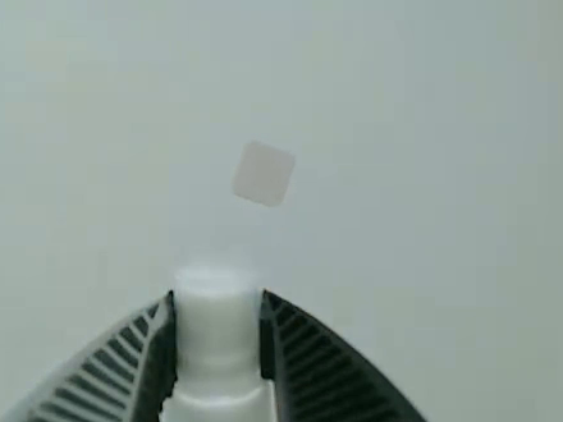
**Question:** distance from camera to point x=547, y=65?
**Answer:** 51.6 centimeters.

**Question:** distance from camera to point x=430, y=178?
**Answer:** 50.7 centimeters.

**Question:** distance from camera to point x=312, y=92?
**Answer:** 47.8 centimeters.

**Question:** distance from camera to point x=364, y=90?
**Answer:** 48.7 centimeters.

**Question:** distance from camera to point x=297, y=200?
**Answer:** 48.6 centimeters.

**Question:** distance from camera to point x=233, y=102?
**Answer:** 46.7 centimeters.

